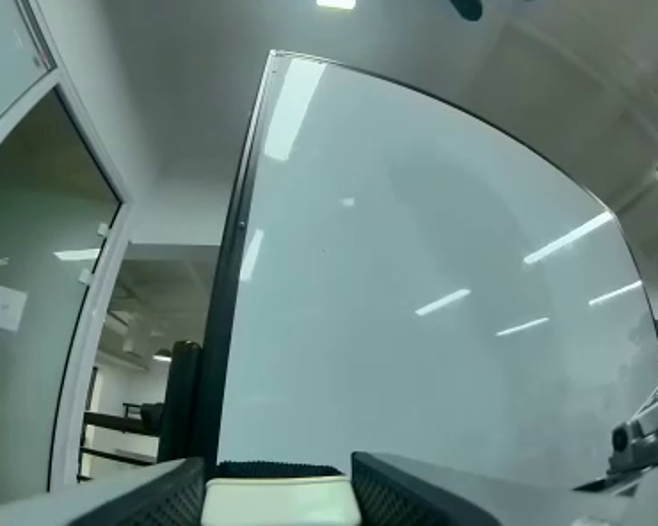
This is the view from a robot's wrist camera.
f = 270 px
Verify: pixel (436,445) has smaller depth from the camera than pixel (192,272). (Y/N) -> Y
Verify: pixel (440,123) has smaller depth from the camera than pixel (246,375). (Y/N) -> N
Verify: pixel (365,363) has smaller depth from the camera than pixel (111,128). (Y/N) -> Y
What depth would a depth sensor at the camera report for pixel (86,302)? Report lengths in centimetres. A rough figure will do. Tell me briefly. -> The distance from the camera to pixel (86,302) is 111 cm.
